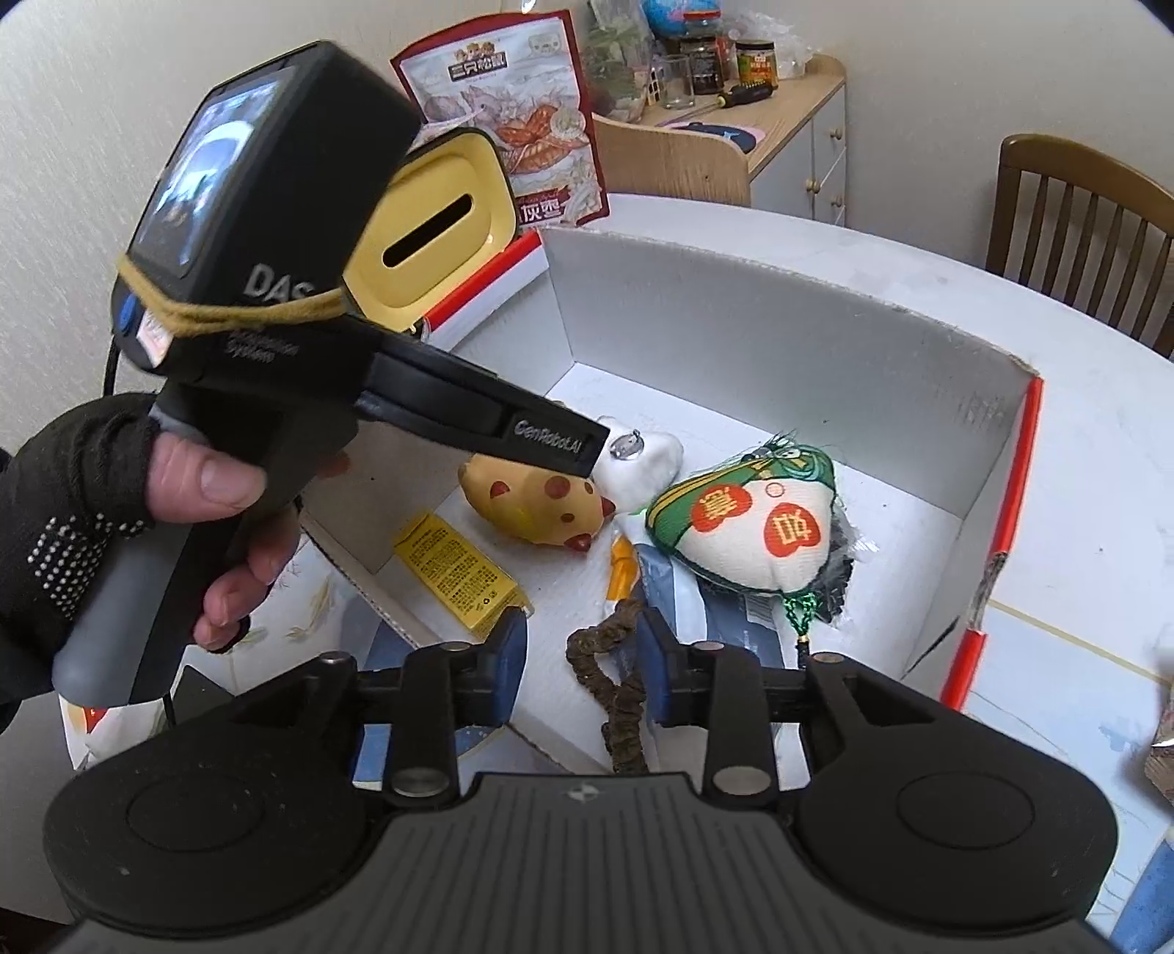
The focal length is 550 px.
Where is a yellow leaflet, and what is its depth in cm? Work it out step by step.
Location: (459, 573)
Opposite edges: (436, 599), (483, 553)
Apparent size = sqrt((483 - 436)^2 + (599 - 553)^2) = 66 px
Physical size ≈ 3.1 cm
Distance = focal length * physical size / apparent size = 550 * 3.1 / 66 = 25.8 cm
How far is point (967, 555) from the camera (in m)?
0.176
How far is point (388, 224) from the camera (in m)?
0.356
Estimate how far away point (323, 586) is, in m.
0.305
